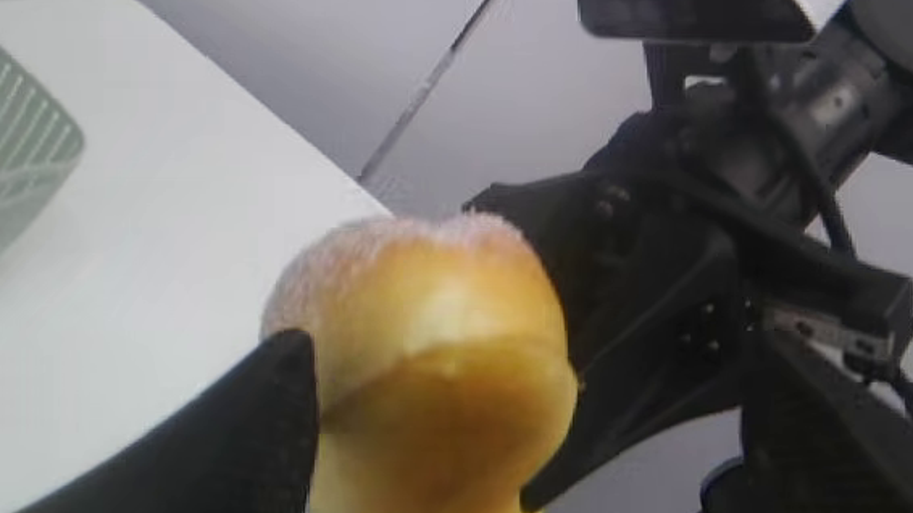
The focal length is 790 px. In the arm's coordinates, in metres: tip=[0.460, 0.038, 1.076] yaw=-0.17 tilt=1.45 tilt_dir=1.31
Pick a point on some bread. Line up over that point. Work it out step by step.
Bread: pixel (428, 397)
Spot straight below the gripper: (532, 383)
Gap right in the image: about -0.014 m
Gap up in the image: about -0.007 m
Image right, in the arm's axes = (cos(yaw), sin(yaw)) = (cos(-0.17), sin(-0.17)) = (0.986, -0.169)
Image up, in the arm's axes = (-sin(yaw), cos(yaw)) = (0.169, 0.986)
Move = gap right * image right + gap up * image up = -0.014 * (0.986, -0.169) + (-0.007) * (0.169, 0.986) = (-0.015, -0.005) m
Goal = tip + move = (0.460, 0.038) + (-0.015, -0.005) = (0.445, 0.033) m
Length of the move = sqrt((-0.015)^2 + (-0.005)^2) = 0.016 m
Already lined up (within 0.02 m)? 0.016 < 0.02, so yes
